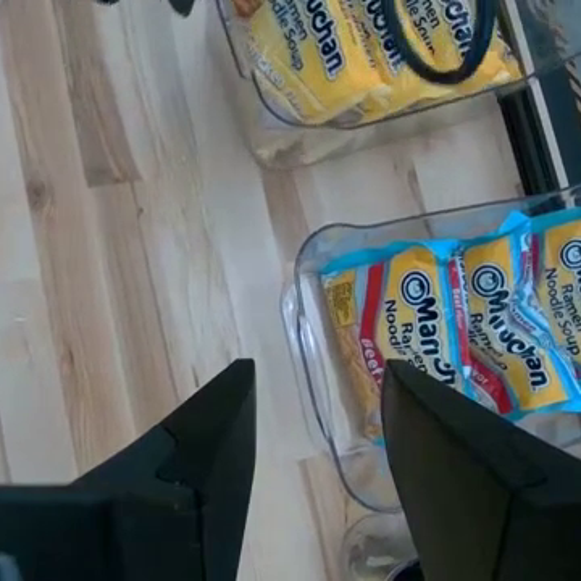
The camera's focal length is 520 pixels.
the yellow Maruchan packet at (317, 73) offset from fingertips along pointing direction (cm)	27
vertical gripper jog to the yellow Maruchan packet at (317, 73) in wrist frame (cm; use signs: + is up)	7
